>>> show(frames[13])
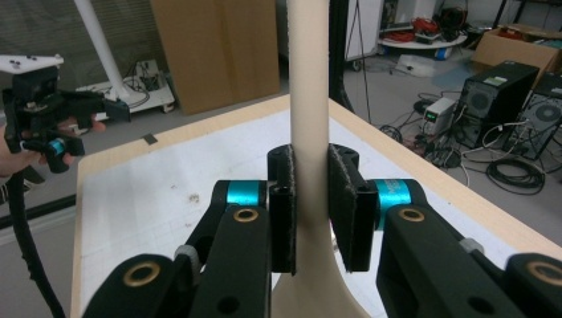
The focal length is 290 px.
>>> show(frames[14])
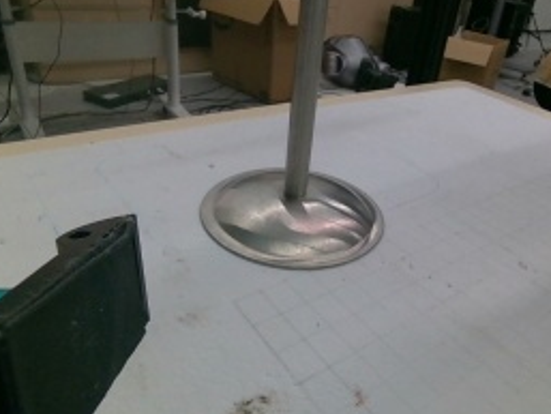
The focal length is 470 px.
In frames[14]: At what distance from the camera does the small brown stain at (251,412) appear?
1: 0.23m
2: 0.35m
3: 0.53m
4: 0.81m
1
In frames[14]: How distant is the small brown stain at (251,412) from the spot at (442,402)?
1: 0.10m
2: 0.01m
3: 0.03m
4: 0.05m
1
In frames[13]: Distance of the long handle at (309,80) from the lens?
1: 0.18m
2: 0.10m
2
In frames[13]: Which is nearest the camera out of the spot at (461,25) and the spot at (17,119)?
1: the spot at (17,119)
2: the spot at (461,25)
1
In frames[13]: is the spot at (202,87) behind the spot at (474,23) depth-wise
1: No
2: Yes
1
